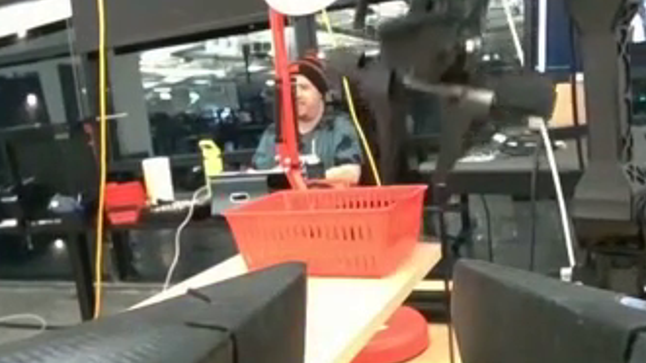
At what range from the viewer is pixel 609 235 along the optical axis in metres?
0.716

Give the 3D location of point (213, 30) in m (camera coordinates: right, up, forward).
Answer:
(-0.638, 0.883, 3.693)

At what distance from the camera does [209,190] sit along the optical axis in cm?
279.6

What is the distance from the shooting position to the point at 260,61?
11.931ft

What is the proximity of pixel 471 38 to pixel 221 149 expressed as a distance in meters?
3.310

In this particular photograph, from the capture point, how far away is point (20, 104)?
4.130 metres

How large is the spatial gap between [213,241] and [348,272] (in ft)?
8.365

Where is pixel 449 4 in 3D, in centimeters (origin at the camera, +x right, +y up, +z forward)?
(9.6, 13.3, 47.6)

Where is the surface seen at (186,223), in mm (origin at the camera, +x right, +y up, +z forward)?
(-639, -196, 2956)

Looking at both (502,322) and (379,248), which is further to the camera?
(379,248)

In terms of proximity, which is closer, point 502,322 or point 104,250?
point 502,322

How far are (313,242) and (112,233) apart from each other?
2869mm

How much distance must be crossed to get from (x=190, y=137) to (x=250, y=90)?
47.8 cm

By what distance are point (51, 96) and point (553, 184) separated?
11.654 ft

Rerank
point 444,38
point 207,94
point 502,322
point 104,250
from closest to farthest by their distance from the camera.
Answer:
1. point 502,322
2. point 444,38
3. point 104,250
4. point 207,94

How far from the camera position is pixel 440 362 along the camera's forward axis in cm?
76.2

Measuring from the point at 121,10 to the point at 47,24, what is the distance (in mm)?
569

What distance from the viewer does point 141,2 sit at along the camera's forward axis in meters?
3.804

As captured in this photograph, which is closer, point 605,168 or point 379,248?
point 379,248

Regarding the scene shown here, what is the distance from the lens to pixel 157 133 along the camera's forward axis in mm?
3851

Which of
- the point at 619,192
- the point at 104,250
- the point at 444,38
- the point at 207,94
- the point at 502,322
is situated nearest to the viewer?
the point at 502,322

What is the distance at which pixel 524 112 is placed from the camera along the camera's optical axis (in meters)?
0.510

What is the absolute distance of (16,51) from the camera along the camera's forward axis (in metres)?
4.123
